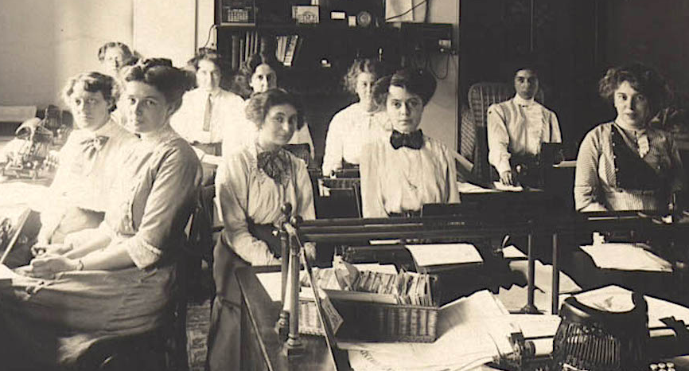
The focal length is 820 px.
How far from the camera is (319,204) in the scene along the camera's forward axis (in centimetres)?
339

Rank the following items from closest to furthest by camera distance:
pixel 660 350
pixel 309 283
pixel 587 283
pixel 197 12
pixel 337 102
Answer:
pixel 660 350 → pixel 309 283 → pixel 587 283 → pixel 197 12 → pixel 337 102

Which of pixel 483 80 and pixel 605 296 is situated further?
pixel 483 80

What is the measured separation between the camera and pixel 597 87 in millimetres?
3944

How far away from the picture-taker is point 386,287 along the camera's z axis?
6.34 ft

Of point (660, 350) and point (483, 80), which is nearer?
point (660, 350)

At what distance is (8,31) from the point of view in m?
2.60

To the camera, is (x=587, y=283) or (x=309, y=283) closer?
(x=309, y=283)

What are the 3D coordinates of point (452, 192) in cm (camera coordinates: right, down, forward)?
(48, 3, 365)

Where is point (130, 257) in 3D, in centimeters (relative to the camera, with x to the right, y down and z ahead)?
(-71, 24, 273)

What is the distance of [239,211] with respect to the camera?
10.1ft

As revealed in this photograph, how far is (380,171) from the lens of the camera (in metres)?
3.60

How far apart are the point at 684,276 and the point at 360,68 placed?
71.4 inches

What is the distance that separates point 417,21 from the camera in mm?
3760

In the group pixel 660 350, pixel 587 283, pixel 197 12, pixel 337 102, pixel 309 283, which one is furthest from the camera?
pixel 337 102

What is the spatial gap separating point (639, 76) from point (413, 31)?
1.09 m

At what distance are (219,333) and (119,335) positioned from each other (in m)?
0.41

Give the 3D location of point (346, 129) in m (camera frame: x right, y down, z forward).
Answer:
(0.01, -0.26, 3.76)

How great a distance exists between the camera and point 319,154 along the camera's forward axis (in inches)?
143

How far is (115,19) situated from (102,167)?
0.49 meters

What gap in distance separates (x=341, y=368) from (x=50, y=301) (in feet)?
4.98

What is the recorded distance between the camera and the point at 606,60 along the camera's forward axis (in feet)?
13.1

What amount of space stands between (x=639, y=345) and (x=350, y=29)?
8.09 ft
